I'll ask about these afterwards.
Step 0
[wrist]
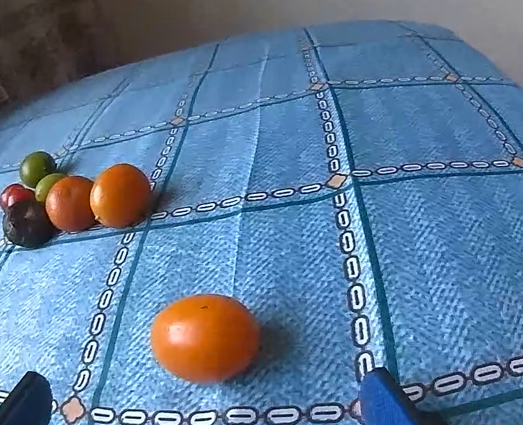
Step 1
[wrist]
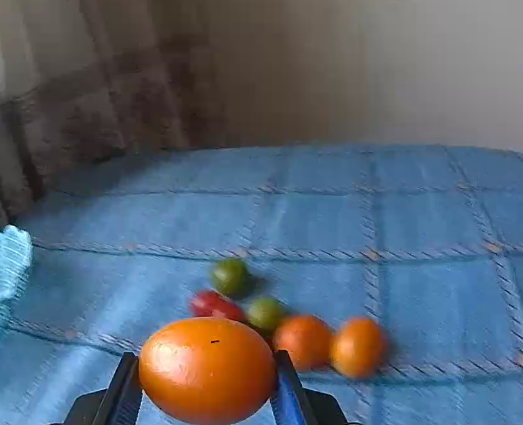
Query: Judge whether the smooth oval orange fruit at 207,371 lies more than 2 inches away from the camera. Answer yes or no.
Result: Yes
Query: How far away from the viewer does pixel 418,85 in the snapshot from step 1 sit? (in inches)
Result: About 41.7 inches
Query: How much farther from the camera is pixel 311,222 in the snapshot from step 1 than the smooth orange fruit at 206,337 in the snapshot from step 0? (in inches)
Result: 11.1 inches
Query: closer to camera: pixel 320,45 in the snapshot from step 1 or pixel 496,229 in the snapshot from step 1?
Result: Pixel 496,229 in the snapshot from step 1
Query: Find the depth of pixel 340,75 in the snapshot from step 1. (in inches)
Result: About 43.7 inches
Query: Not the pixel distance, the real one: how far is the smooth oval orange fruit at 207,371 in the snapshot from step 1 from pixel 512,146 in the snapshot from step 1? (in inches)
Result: About 51.3 inches
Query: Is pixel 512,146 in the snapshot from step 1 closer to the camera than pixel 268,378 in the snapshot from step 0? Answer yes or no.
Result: No
